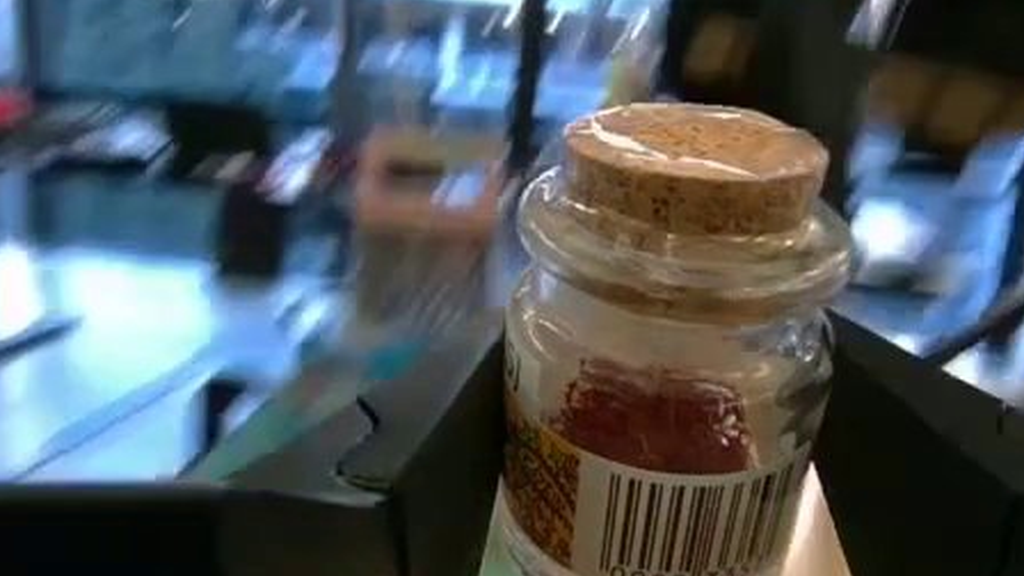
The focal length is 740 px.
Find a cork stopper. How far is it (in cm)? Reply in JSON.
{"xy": [696, 174], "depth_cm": 7.7}
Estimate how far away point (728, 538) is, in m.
0.085
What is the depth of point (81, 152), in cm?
208.1
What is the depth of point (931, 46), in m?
0.222
